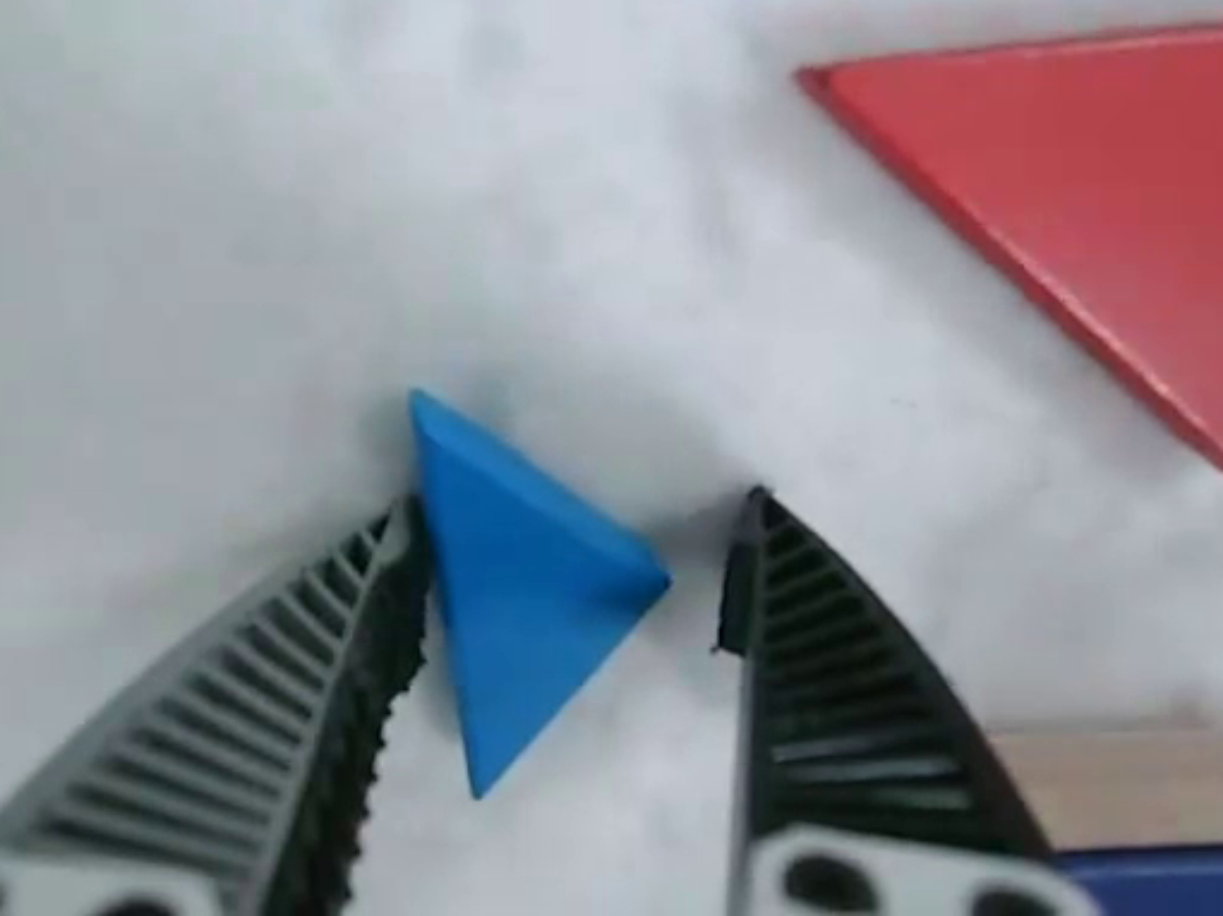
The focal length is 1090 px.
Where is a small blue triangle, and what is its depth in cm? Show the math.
Location: (523, 593)
Endpoints: (439, 596), (659, 559)
Size in the image = √((659 − 439)² + (596 − 559)²) = 223 px
Actual size ≈ 2.7 cm
Distance = focal length × actual size / size in the image = 1090 × 2.7 / 223 = 13.2 cm
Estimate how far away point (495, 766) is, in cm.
13.6
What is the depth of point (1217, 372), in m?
0.124
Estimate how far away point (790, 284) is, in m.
0.126
